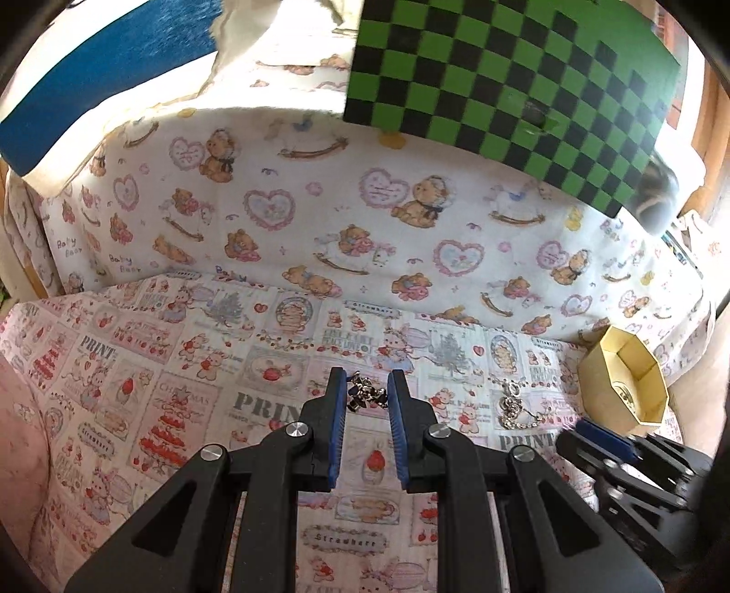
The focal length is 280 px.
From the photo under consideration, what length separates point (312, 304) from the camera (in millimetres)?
213

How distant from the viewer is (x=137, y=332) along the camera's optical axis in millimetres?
169

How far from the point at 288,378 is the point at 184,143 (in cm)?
16.9

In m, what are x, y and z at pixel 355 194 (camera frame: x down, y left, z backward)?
(-0.065, 0.005, -0.157)

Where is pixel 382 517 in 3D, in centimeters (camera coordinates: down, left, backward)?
(11.5, -1.0, -12.0)

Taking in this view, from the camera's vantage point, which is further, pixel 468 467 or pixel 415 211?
pixel 415 211

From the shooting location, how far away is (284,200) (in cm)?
16.3

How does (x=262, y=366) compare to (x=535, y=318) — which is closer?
(x=262, y=366)

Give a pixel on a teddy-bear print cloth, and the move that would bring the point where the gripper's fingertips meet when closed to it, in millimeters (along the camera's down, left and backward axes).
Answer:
(365,218), offset (-88, -2, -38)

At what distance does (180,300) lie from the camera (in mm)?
195

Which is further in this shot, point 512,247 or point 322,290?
point 322,290

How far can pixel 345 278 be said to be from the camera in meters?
0.208

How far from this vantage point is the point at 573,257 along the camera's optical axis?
0.167 m

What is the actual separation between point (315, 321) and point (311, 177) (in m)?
0.101

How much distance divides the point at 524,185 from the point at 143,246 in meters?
0.301

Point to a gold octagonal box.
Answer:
[626, 380]

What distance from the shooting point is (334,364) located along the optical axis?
180 mm

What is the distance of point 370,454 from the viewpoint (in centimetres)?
14.4

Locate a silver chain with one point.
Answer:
[514, 405]

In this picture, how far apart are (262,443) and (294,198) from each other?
140mm
